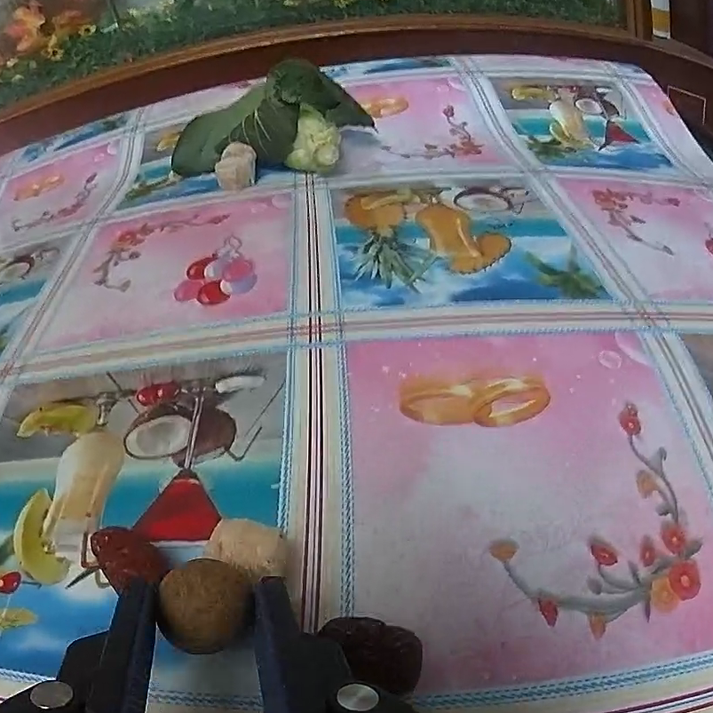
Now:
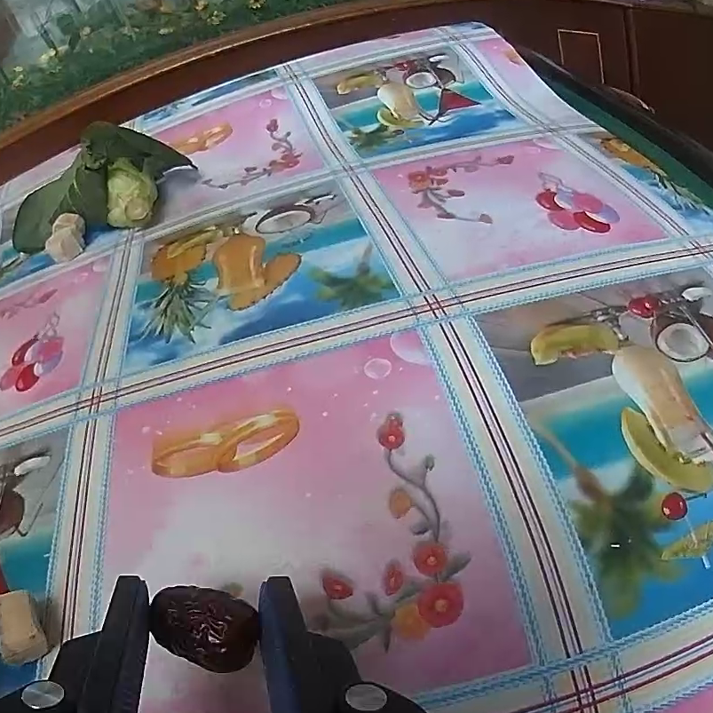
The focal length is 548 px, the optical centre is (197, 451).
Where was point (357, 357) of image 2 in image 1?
[590, 345]
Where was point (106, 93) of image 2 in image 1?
[222, 51]
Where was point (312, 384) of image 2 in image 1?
[553, 360]
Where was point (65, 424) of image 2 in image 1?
[279, 347]
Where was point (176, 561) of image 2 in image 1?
[444, 510]
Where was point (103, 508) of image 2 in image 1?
[346, 442]
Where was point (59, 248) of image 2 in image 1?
[232, 173]
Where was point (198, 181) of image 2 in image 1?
[377, 145]
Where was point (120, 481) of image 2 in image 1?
[362, 417]
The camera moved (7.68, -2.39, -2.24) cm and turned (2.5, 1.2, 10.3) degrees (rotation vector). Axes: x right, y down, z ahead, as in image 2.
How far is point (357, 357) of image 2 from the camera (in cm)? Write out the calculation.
Match in image 1: (590, 345)
Lens distortion: too large to triangulate
Estimated depth: about 19.3 cm
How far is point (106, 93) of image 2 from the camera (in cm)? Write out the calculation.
Match in image 1: (222, 51)
Lens distortion: too large to triangulate
Estimated depth: about 95.4 cm
